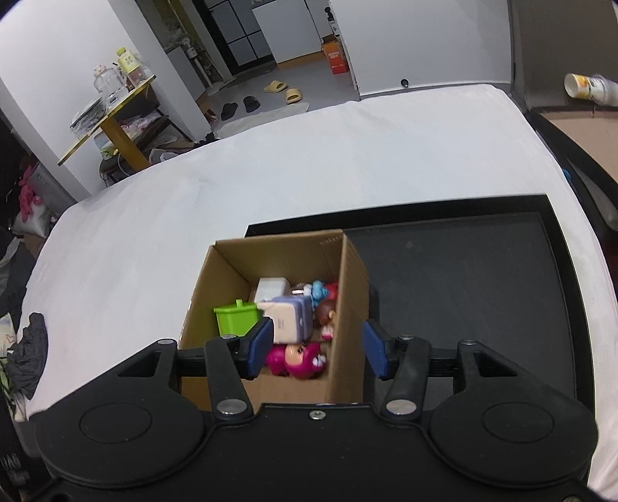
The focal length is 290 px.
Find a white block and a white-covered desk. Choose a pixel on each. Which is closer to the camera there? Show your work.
White block: pixel (271, 288), depth ≈ 32.8 cm
White-covered desk: pixel (270, 174), depth ≈ 52.3 cm
Compare the depths: 32.8 < 52.3
Closer to the camera: white block
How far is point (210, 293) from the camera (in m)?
0.288
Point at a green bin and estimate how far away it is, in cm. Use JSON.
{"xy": [236, 319], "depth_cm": 26.7}
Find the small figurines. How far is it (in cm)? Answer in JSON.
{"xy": [323, 297], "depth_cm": 29.9}
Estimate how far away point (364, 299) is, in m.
0.266
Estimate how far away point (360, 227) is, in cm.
36.8
